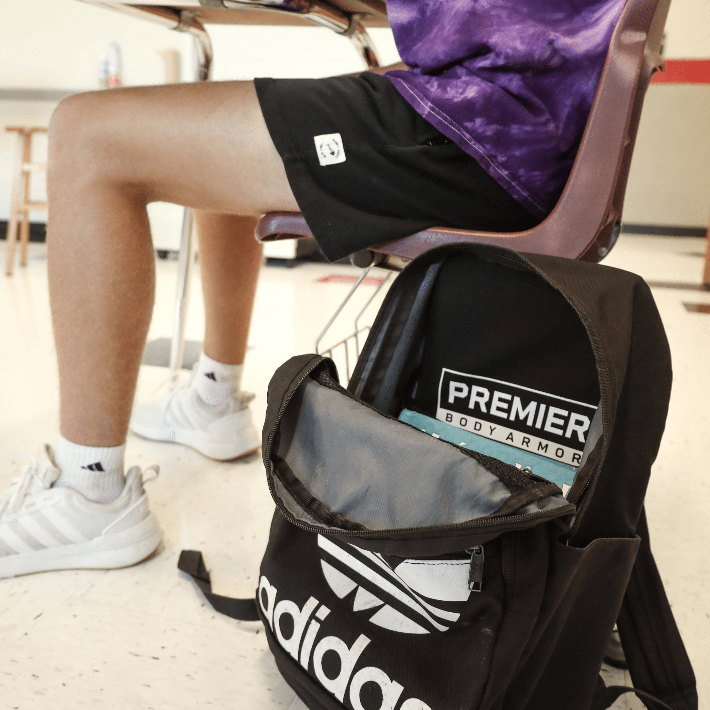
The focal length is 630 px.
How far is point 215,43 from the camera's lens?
3.04 metres

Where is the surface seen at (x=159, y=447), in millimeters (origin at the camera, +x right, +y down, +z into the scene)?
(-357, 168, 1154)

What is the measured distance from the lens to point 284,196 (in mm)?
703

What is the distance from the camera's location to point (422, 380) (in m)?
0.64

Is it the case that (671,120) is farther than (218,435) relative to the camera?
Yes

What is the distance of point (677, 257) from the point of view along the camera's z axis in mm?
4008

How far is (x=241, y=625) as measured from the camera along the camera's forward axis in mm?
702

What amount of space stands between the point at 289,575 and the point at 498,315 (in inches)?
11.8

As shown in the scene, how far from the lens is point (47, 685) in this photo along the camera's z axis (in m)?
0.60

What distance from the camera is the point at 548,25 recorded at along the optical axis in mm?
656

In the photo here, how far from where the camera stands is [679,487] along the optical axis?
105cm

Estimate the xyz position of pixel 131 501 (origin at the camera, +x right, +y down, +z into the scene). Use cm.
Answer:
(-29, 19, 81)

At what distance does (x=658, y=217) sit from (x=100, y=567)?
17.8 feet

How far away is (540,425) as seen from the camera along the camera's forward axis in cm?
56

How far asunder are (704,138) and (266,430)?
5.62 meters

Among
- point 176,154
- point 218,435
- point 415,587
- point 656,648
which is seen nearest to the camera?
point 415,587

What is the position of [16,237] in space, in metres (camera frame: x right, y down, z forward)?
(-1.98, -0.68, 3.70)

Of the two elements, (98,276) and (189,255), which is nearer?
(98,276)

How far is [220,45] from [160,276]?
1.18 m

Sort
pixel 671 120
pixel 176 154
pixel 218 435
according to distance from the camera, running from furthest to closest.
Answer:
1. pixel 671 120
2. pixel 218 435
3. pixel 176 154

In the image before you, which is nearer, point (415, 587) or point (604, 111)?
point (415, 587)

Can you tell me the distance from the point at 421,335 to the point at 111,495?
461 millimetres

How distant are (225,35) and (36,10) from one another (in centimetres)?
135
